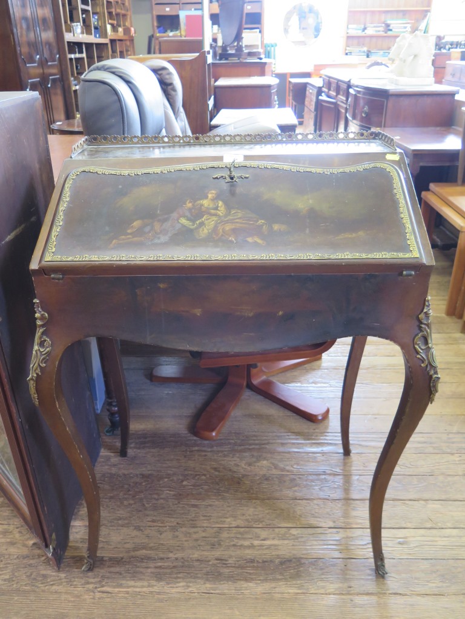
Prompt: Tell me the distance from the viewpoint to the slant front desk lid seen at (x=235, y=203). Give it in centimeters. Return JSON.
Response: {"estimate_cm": 134.4}

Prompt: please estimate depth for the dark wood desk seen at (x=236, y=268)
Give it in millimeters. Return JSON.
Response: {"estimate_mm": 1283}

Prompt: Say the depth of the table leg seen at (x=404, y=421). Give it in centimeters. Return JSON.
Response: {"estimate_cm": 141.3}

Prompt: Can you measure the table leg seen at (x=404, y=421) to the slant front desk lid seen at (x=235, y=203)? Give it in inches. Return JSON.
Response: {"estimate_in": 21.1}

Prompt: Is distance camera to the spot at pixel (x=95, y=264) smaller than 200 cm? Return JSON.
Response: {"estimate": true}

